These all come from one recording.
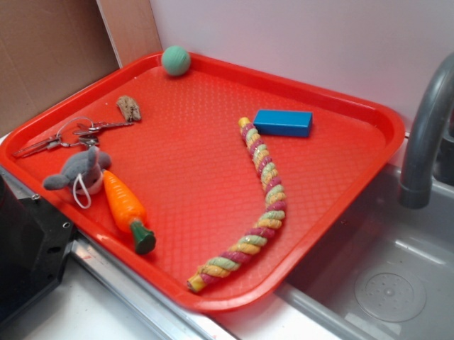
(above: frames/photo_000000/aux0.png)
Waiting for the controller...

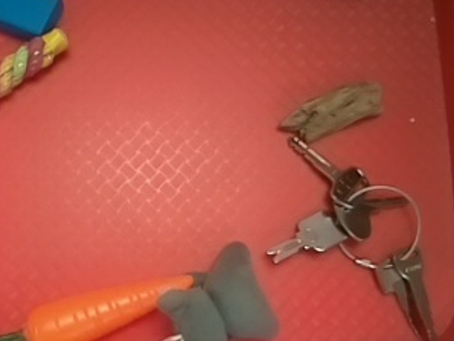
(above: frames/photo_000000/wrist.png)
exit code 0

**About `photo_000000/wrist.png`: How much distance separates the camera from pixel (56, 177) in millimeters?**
303

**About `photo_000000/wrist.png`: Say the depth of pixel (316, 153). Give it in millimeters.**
332

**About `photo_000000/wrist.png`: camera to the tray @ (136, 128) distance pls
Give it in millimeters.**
319

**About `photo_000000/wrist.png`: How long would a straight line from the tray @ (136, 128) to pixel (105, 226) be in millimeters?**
64

